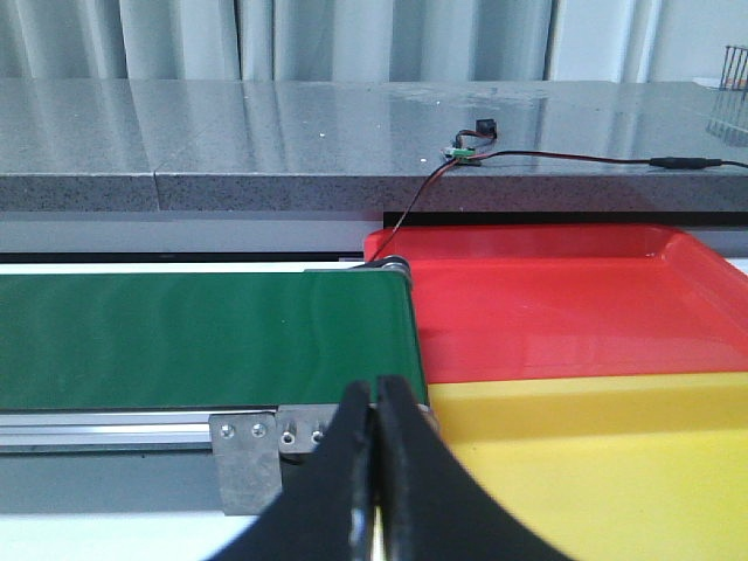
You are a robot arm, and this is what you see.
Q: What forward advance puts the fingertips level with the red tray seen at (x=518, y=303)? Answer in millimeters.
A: 378 mm
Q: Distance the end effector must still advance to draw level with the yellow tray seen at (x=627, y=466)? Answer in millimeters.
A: 182 mm
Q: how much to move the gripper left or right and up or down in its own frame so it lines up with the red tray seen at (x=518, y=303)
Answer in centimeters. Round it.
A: 13 cm right and 14 cm down
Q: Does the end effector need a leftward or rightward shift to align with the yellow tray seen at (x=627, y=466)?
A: right
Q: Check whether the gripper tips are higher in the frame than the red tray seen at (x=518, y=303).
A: no
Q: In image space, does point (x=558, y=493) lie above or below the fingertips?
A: below
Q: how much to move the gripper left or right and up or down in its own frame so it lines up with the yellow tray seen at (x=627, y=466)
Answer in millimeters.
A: 147 mm right and 159 mm down
